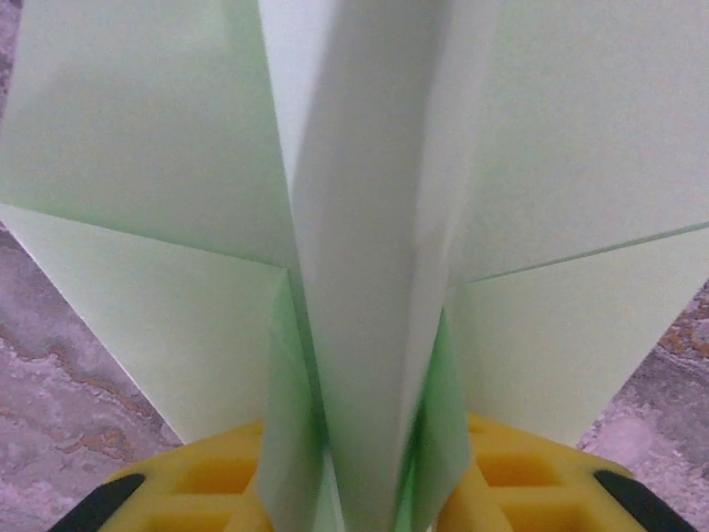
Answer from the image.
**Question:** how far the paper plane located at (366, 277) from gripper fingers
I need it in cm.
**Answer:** My estimate: 4.2 centimeters.

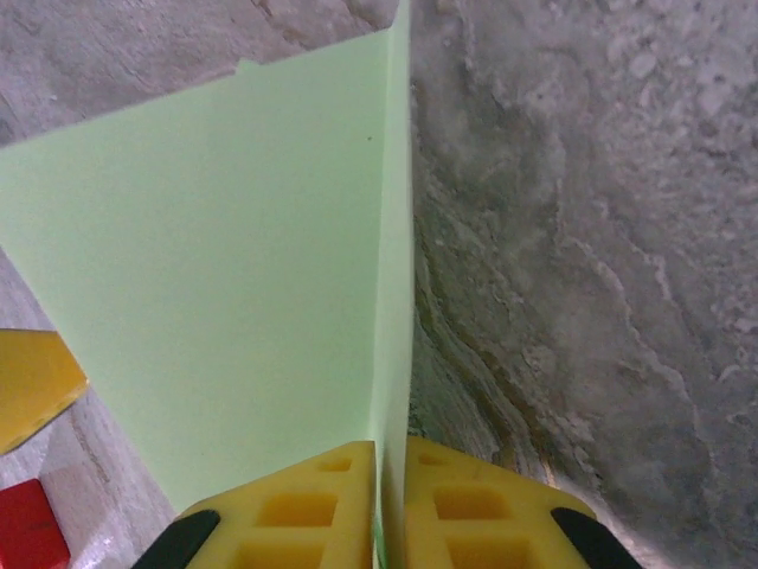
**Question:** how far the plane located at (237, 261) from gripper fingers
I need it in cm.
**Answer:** My estimate: 8.8 centimeters.

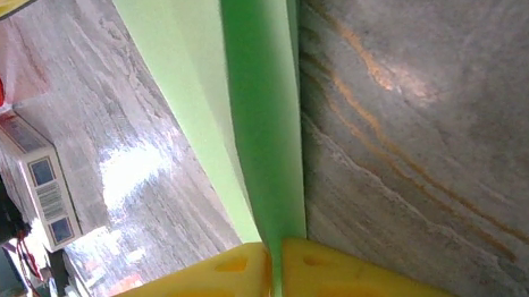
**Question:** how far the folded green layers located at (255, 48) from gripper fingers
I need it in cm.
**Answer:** My estimate: 4.8 centimeters.

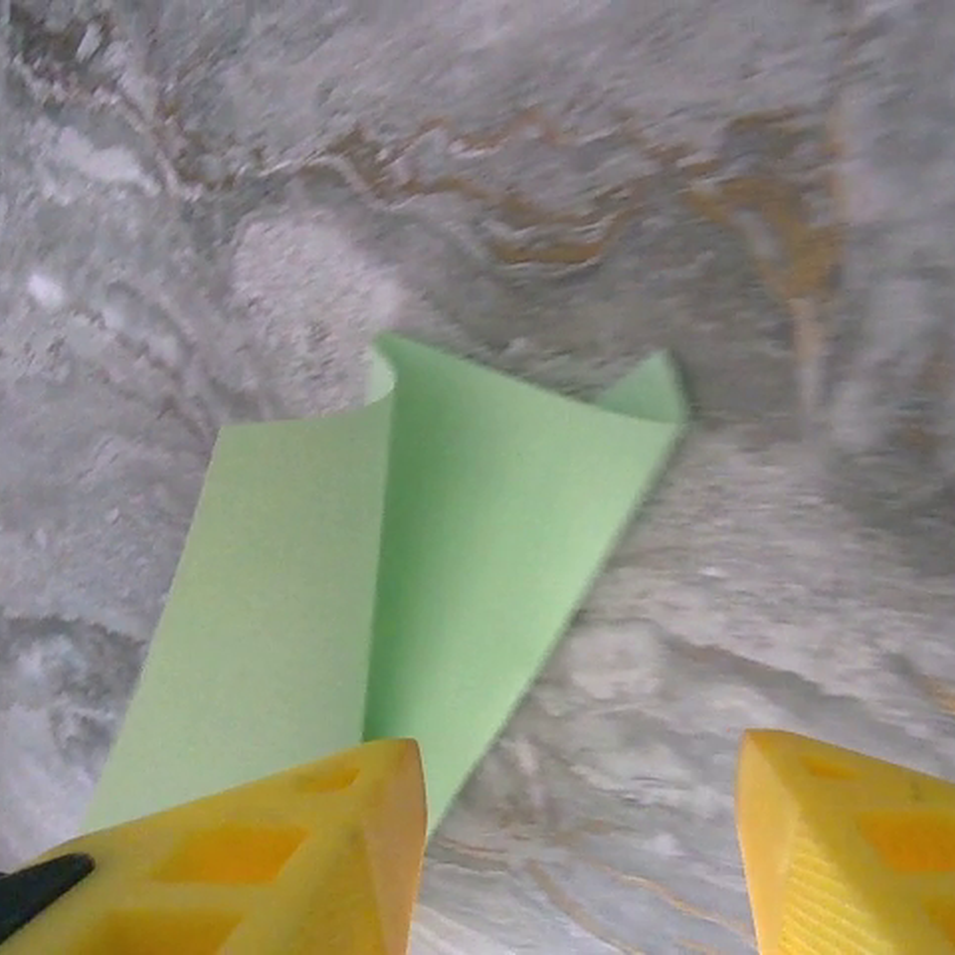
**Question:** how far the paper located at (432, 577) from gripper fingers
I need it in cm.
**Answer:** My estimate: 9.4 centimeters.

